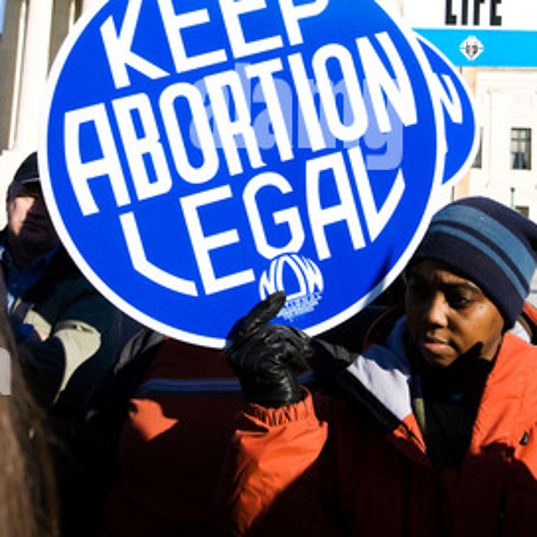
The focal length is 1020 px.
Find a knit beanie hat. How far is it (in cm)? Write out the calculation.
Pixel: (486, 249)
Opposite edges: (437, 212), (530, 283)
Span in pixels = sqrt((530 - 437)^2 + (283 - 212)^2) = 117 px
Actual span: about 21.4 cm
Distance from the camera = focal length * actual span / span in pixels = 1020 * 21.4 / 117 = 186.6 cm
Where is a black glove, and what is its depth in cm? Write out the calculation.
Pixel: (269, 356)
Opposite edges: (263, 301), (275, 405)
Span in pixels = sqrt((275 - 263)^2 + (405 - 301)^2) = 105 px
Actual span: about 17.0 cm
Distance from the camera = focal length * actual span / span in pixels = 1020 * 17.0 / 105 = 165.1 cm
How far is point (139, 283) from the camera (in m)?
1.81
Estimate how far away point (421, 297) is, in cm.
186.7
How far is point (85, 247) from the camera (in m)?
1.81
